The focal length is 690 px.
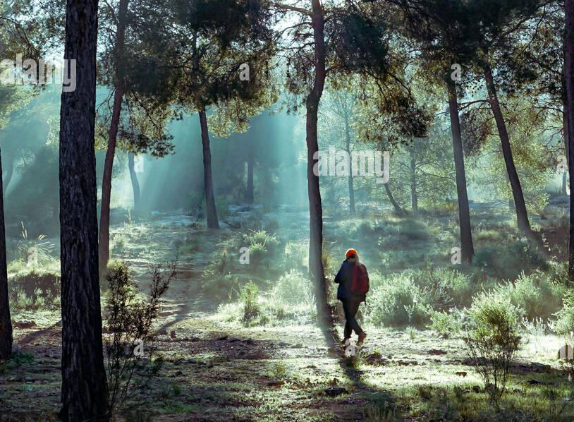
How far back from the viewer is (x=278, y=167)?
64.0 m

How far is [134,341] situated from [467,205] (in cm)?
1896

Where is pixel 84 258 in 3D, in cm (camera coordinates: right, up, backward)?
(-198, -47, -704)

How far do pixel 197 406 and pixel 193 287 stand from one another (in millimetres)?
17006

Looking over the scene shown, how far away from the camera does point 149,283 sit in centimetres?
2477

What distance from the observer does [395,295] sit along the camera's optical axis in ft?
56.1

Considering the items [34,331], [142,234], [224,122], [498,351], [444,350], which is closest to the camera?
[498,351]

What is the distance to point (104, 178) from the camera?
24.8m

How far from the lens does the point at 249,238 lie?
103ft

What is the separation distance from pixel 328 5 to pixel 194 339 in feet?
30.2

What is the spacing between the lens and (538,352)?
12.0 m

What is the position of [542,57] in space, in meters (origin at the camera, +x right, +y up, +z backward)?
(6.91, 4.16, -18.14)

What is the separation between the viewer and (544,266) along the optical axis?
22.1 m

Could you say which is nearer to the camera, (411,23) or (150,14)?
(411,23)

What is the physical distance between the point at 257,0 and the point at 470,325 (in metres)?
9.39

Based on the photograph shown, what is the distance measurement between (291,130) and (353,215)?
18981 millimetres

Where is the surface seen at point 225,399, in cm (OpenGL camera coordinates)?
(-75, -231, -865)

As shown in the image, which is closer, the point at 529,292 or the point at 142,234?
the point at 529,292

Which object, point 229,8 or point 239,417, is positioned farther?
point 229,8

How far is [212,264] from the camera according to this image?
2686 centimetres

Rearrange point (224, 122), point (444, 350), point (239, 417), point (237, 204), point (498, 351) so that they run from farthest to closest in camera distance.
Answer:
1. point (237, 204)
2. point (224, 122)
3. point (444, 350)
4. point (498, 351)
5. point (239, 417)

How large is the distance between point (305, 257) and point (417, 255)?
16.5ft

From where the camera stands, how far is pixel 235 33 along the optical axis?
17.2 metres
